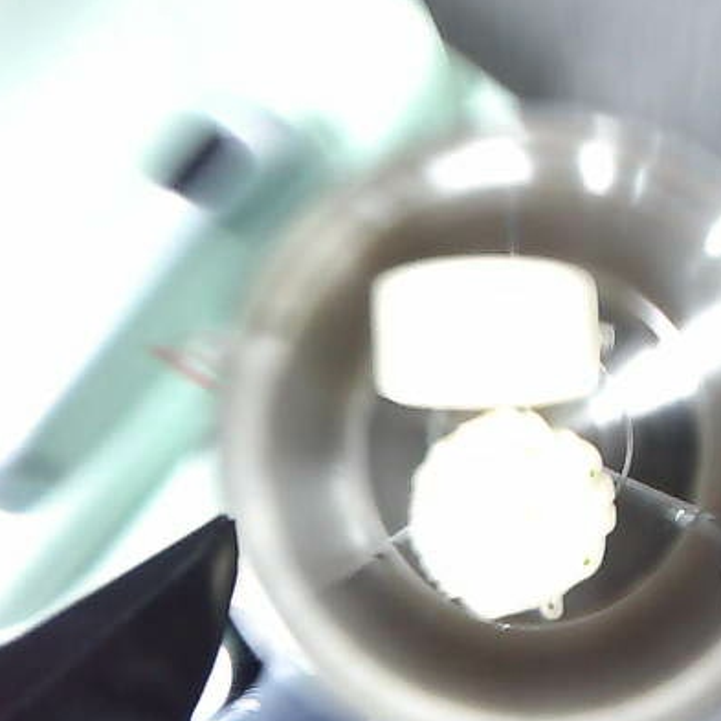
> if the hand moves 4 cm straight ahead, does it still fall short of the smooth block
Yes
